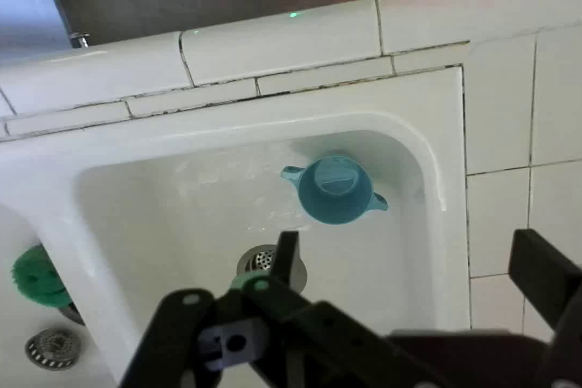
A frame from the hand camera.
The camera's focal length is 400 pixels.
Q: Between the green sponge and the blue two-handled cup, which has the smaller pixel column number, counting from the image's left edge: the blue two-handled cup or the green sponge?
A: The green sponge
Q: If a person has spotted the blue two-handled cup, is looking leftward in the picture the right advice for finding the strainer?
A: Yes
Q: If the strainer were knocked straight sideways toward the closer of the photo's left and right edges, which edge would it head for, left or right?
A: Left
